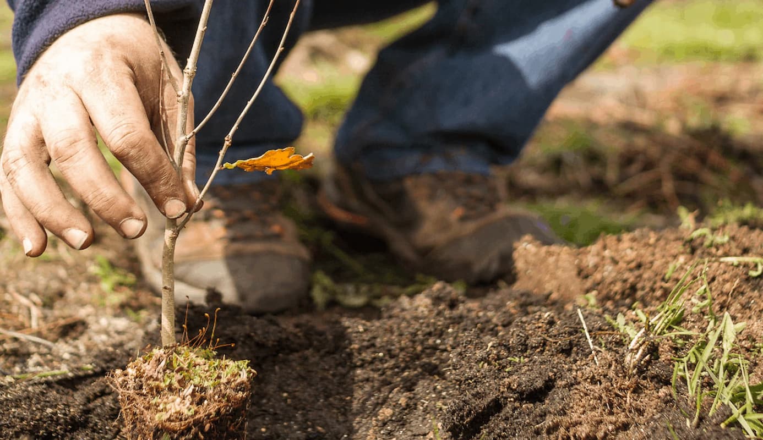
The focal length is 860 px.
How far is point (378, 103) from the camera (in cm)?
102.9
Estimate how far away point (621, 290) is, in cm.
65.8
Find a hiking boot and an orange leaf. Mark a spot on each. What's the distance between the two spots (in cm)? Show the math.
Hiking boot: pixel (436, 222), depth ≈ 93.2 cm
Orange leaf: pixel (274, 161), depth ≈ 51.0 cm
Offset in the image plane ≈ 12.8 cm
Depth offset = 93.2 − 51.0 = 42.2 cm
Total distance = √(offset in the image plane² + depth offset²) = √(12.8² + 42.2²) = 44.1 cm
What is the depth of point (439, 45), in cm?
99.9
